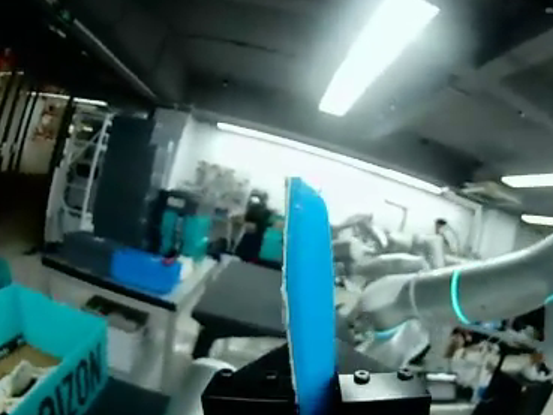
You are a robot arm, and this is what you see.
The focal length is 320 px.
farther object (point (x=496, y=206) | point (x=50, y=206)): point (x=496, y=206)
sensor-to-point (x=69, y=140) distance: 3.83 m
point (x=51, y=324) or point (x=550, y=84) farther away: point (x=550, y=84)
